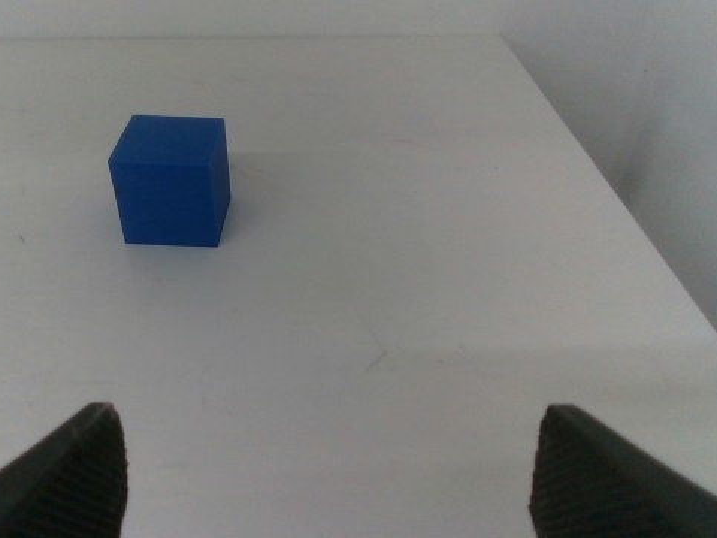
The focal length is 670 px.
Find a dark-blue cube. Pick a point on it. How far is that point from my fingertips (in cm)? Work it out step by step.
Where the fingertips would meet: pixel (328, 454), depth ≈ 11.9 cm
Dark-blue cube: pixel (169, 156), depth ≈ 34.0 cm
Forward = object depth - fingertip depth = 34.0 - 11.9 = 22.1 cm
Right of the fingertips ≈ -6.7 cm
Down from the fingertips ≈ -9.1 cm
Distance = √(forward² + right² + down²) = √(22.1² + (-6.7)² + (-9.1)²) = 24.8 cm
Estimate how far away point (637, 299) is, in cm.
33.3
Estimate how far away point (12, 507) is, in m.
0.080
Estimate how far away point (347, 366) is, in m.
0.300
